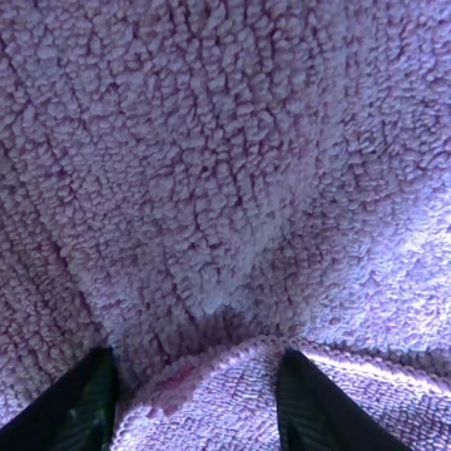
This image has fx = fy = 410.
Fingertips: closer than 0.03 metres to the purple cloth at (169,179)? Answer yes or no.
No
